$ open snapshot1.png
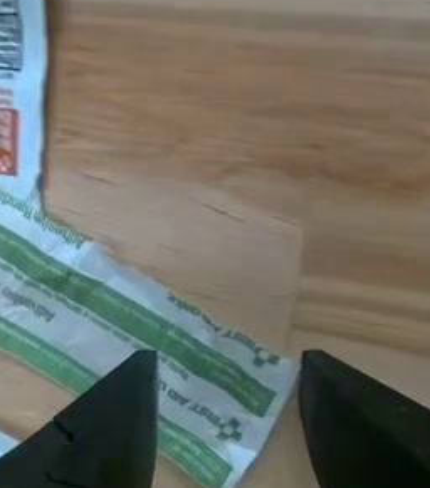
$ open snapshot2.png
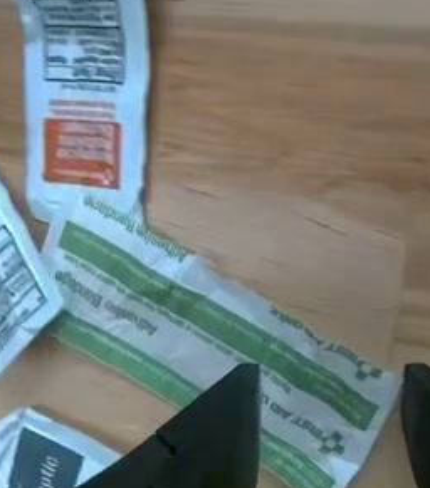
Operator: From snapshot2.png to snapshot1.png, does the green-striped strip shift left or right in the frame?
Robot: left
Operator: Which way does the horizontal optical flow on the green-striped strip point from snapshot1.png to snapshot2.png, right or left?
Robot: right
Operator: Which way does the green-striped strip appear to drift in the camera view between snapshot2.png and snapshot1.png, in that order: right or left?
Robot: left
